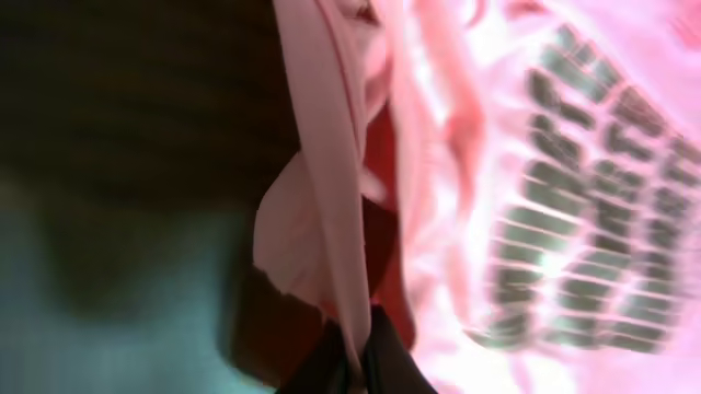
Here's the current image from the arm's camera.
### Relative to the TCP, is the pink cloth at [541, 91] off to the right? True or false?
true

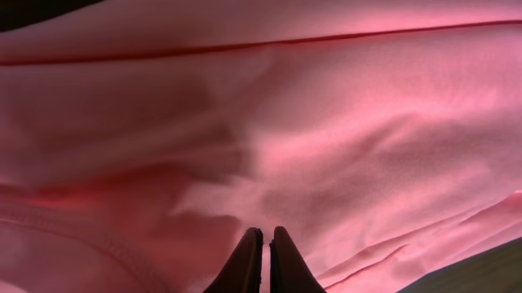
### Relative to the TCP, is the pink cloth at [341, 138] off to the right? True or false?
true

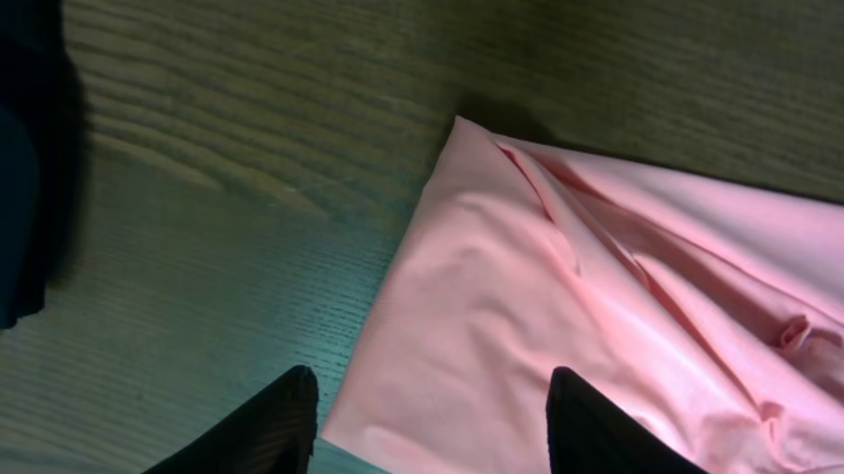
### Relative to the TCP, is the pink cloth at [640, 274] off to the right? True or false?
true

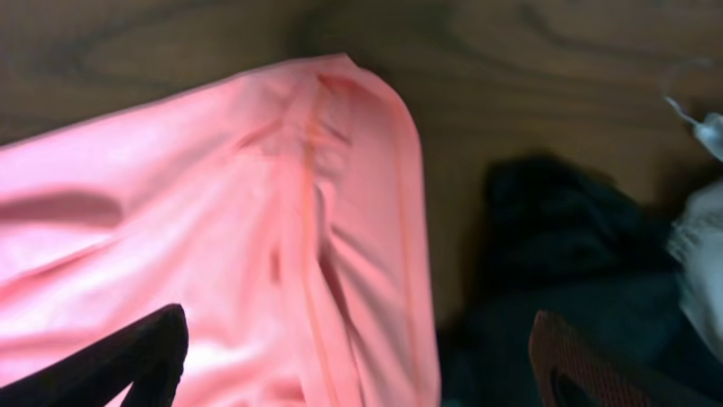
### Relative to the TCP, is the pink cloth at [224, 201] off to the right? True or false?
false

